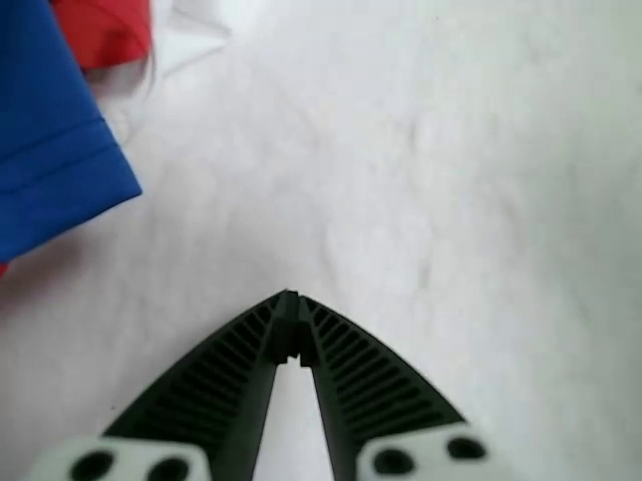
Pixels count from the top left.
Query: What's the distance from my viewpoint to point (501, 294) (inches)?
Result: I'd estimate 5.5 in.
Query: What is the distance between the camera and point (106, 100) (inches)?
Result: It's 5.2 in away.
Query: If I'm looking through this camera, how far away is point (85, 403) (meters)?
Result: Close to 0.142 m.
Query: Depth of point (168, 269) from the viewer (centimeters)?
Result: Approximately 14.3 cm.
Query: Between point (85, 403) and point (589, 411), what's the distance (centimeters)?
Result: It comes to 15.5 cm.
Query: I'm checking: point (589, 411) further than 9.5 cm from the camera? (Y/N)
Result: Y
